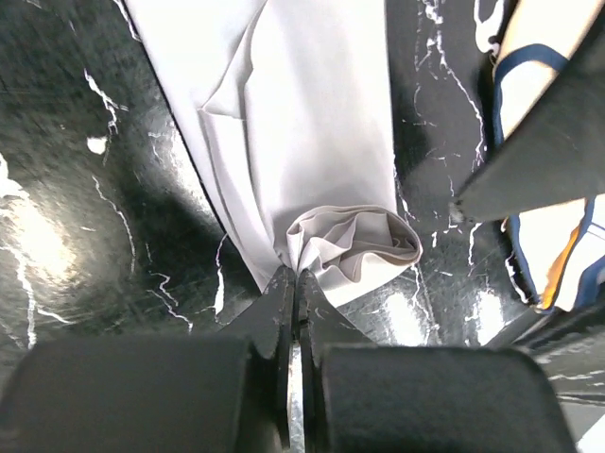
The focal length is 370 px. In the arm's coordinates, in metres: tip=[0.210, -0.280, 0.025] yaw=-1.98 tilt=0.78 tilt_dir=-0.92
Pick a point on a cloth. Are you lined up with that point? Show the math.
Cloth: at (288, 137)
Where the gripper would land, going straight down: (282, 265)
Offset right in the image: about 0.000 m
Offset up in the image: about 0.056 m
Image right, in the arm's axes = (cos(yaw), sin(yaw)) = (cos(-1.98), sin(-1.98)) = (-0.398, -0.917)
Image up, in the arm's axes = (-sin(yaw), cos(yaw)) = (0.917, -0.398)
Move = offset right * image right + offset up * image up = 0.000 * (-0.398, -0.917) + 0.056 * (0.917, -0.398) = (0.051, -0.022) m
Target = tip + move = (0.210, -0.280) + (0.051, -0.022) = (0.261, -0.302) m
Length of the move = sqrt(0.051^2 + (-0.022)^2) = 0.056 m
Lined up (within 0.02 m)? 0.056 >= 0.02, so no
